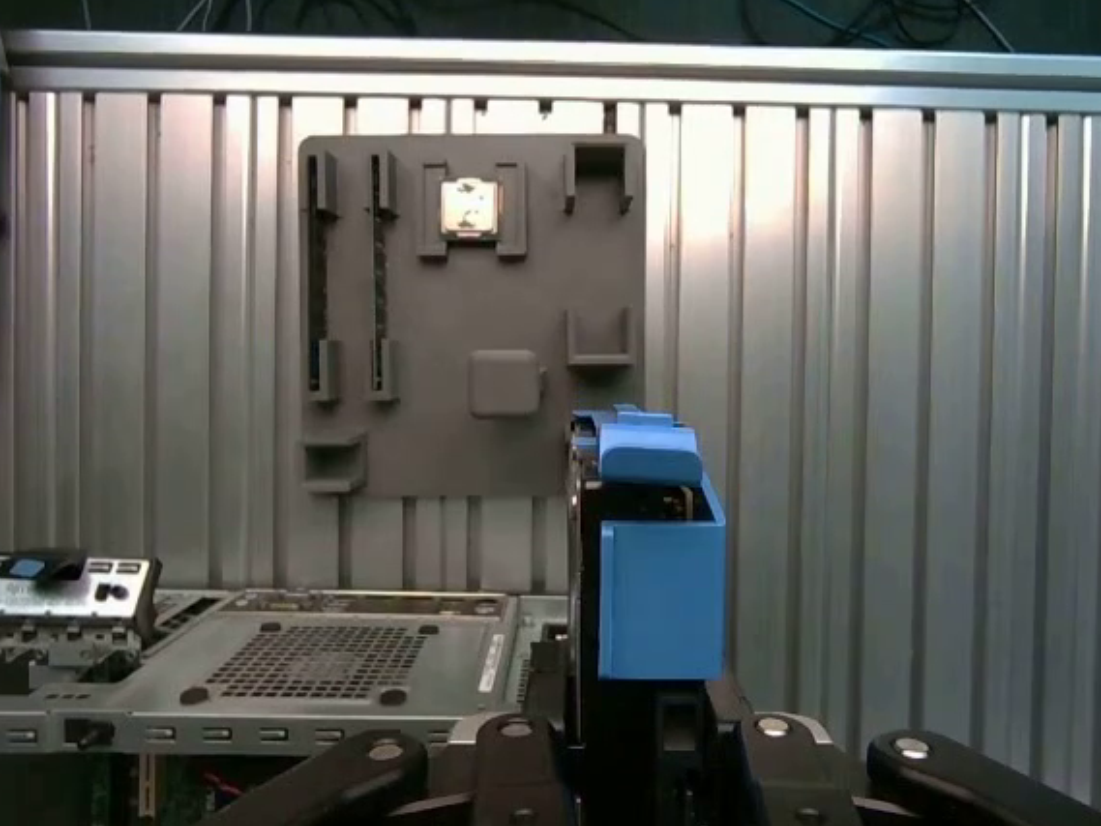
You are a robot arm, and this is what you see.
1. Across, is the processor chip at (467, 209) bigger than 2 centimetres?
Yes
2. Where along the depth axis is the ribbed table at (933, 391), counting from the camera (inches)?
About 18.8 inches
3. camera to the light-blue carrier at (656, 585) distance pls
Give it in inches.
About 4.5 inches
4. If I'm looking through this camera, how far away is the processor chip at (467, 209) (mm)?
About 449 millimetres
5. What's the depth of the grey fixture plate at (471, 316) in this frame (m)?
About 0.462 metres
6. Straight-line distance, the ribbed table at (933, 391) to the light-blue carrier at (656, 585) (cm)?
About 42.0 centimetres
